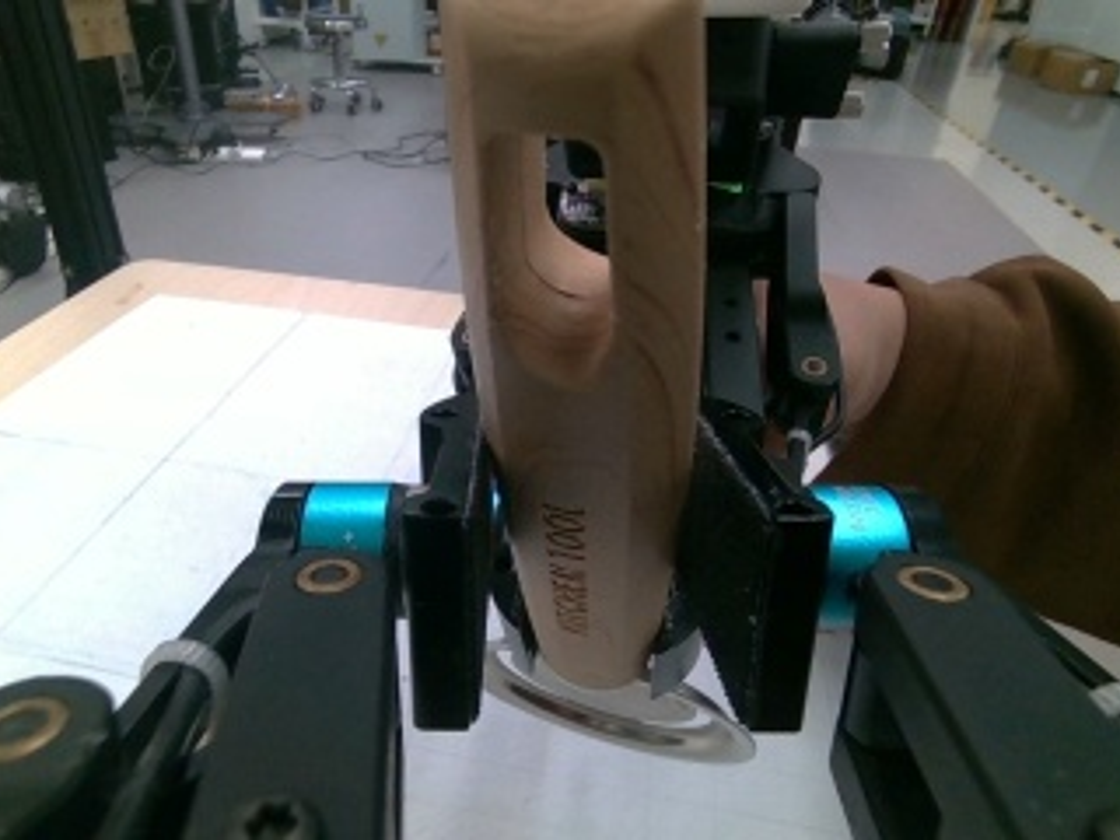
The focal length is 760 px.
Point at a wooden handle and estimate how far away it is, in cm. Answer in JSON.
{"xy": [600, 481], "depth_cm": 8.5}
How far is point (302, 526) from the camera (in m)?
0.083
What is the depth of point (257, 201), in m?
2.727
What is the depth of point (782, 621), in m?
0.074
